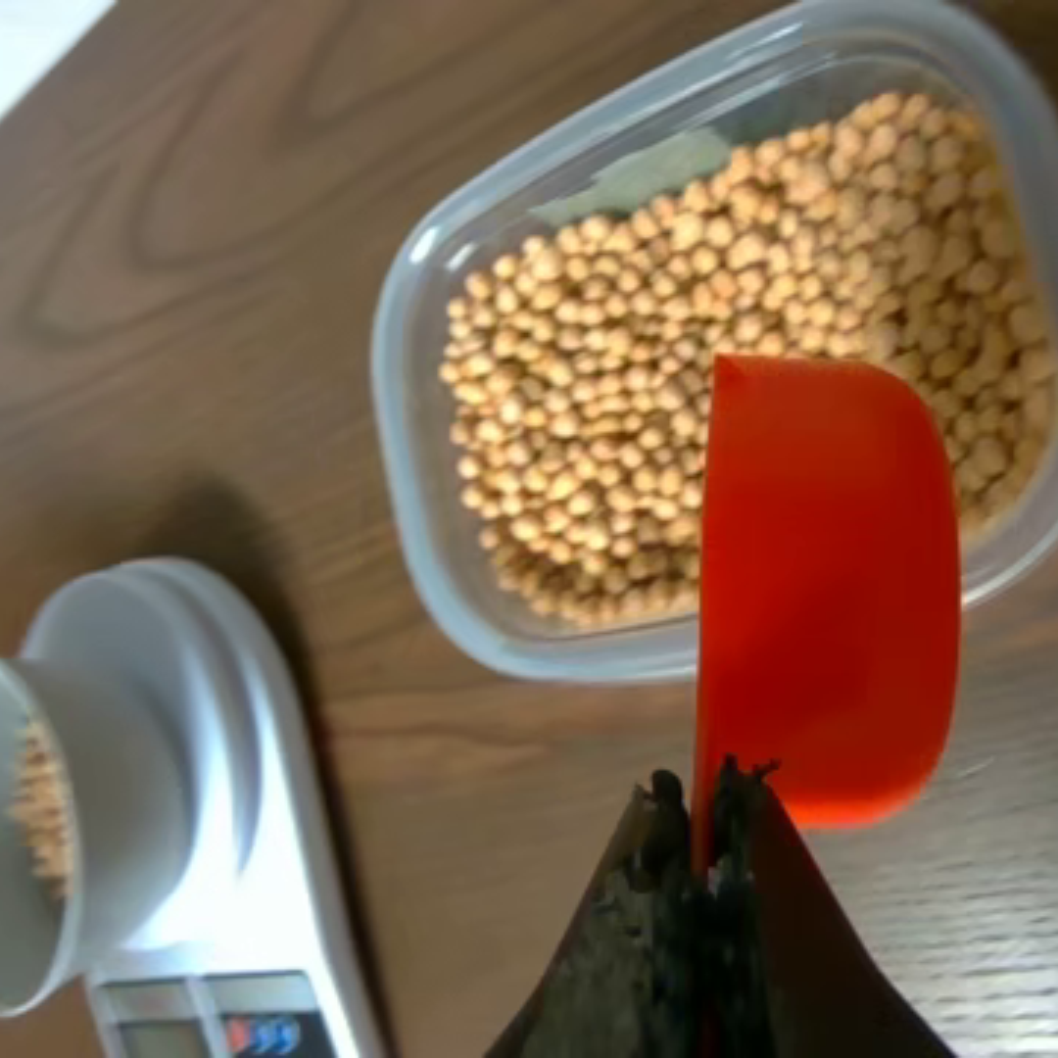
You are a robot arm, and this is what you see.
Prompt: Let me know the length of the red scoop. (Unit: mm) Format: JSON
Response: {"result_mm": 56}

Prompt: Could you work out the distance between the red scoop at (833,530) and the bowl at (833,54), in mm? Format: JSON
Response: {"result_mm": 116}

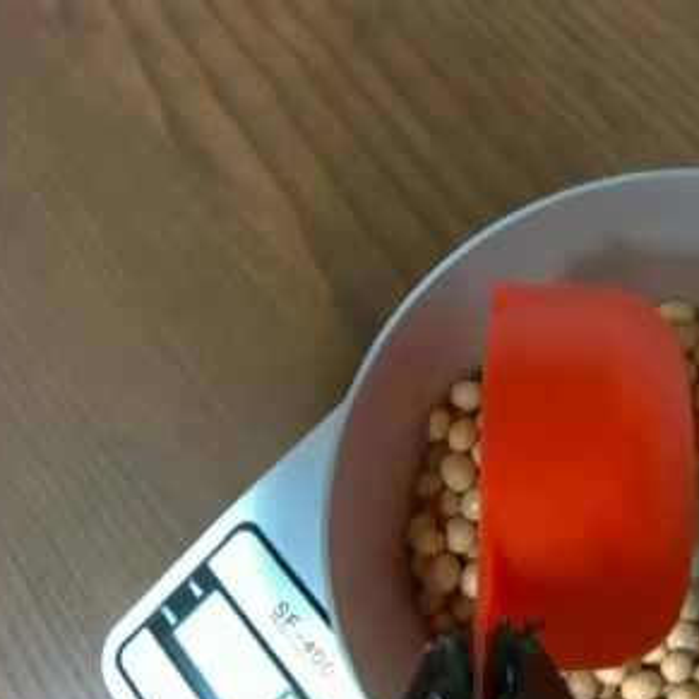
Prompt: Let me know the length of the scoop. (Unit: mm) Format: JSON
Response: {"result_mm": 56}

Prompt: Could you work out the distance between the scale at (231,683) and the scoop at (589,476), in mm? Format: JSON
Response: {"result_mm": 134}

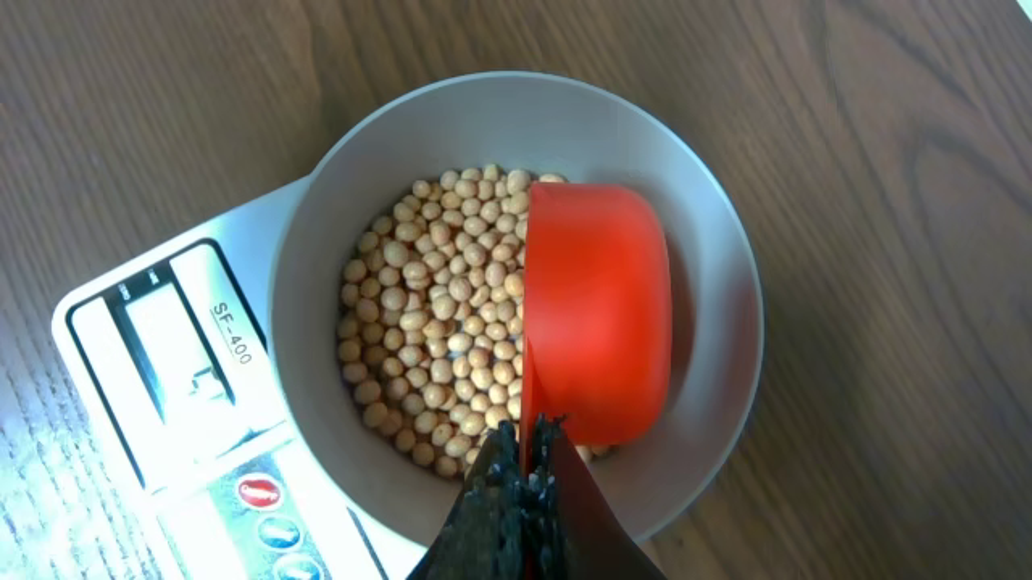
Prompt: Could you work out the distance between the scoop at (597,271) and the scale at (245,514), in mm? Format: JSON
Response: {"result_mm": 143}

